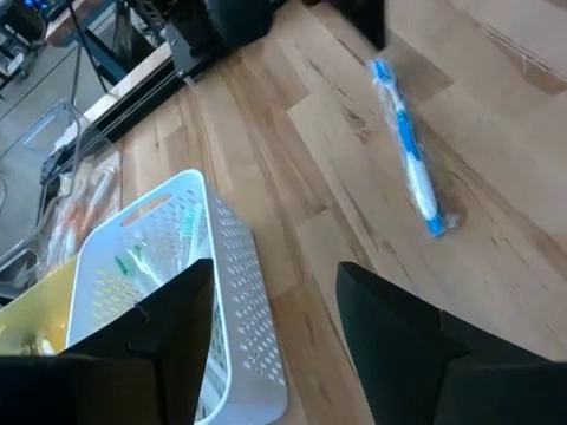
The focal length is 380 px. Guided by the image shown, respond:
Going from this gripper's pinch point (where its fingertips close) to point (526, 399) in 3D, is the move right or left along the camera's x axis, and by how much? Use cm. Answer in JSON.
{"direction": "right", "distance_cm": 2.8}

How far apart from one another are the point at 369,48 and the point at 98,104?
0.551m

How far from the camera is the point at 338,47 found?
0.433 meters

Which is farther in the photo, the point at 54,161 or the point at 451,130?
the point at 54,161

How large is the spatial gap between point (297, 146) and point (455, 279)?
0.198m

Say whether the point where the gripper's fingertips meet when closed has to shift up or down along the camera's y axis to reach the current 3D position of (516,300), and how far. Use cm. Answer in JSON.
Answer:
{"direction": "down", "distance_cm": 3.1}

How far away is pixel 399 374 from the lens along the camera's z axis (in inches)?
2.89

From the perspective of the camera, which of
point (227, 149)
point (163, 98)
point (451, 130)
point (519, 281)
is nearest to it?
point (519, 281)

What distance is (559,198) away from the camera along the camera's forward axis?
250 millimetres

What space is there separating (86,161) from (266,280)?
404 millimetres

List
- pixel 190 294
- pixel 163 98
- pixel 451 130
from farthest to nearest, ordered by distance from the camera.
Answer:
pixel 163 98, pixel 451 130, pixel 190 294

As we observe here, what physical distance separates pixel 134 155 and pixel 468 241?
0.469 m

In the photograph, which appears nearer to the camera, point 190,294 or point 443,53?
point 190,294

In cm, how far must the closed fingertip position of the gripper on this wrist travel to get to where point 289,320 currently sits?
19.9

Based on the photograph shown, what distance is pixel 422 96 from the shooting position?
1.119 ft

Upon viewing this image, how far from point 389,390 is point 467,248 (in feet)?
0.686

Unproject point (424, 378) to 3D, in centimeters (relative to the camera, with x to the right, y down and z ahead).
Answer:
(2.3, 2.8, 6.6)

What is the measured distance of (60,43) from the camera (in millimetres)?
1389

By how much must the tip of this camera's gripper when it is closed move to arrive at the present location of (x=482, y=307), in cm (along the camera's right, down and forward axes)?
(11.9, 3.7, 13.0)

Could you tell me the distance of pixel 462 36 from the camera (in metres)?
0.351

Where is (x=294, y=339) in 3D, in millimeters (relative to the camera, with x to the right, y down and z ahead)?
(8, 96, 289)

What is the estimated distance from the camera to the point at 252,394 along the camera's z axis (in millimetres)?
223

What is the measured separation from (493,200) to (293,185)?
0.164m

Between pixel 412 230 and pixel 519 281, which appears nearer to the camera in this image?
pixel 519 281

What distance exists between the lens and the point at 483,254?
255mm

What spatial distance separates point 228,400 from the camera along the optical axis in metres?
0.202

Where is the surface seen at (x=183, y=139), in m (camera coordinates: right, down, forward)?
(-0.136, -0.098, 0.507)
